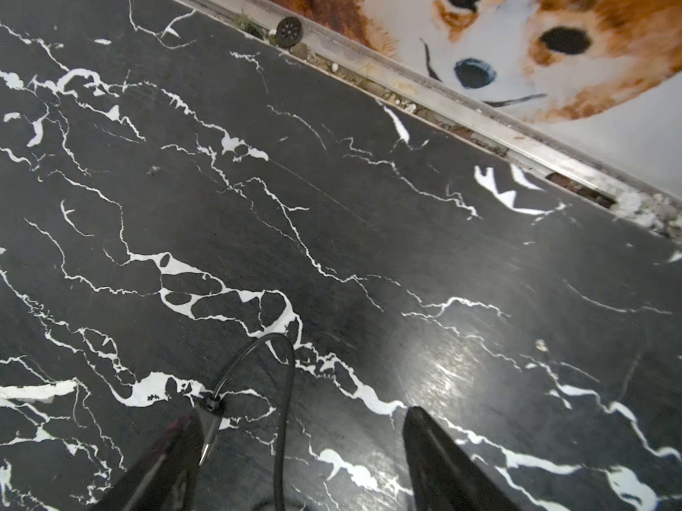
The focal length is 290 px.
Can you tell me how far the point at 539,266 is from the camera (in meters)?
0.138

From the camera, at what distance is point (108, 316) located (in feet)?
0.455

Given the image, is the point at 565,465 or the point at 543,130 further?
the point at 543,130

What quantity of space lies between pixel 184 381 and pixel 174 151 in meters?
0.112

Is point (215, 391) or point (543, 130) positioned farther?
point (543, 130)

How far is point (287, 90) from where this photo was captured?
143mm

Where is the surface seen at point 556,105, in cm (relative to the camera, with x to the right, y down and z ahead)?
(10.0, -6.6, 15.1)

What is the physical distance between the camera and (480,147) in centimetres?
14.2

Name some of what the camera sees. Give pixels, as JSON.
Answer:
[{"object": "thin black cable", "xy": [286, 399]}]

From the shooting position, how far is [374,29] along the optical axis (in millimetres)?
152

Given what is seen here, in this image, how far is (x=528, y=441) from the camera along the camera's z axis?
0.135 meters

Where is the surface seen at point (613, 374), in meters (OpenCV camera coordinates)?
(0.113, 0.047, 0.136)

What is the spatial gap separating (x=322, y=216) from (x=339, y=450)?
0.104 metres

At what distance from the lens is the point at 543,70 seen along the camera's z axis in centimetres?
14.6

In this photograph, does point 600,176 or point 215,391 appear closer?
point 215,391

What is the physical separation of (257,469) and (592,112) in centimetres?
22.2

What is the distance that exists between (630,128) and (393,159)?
0.103 meters

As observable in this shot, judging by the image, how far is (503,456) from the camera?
135 mm
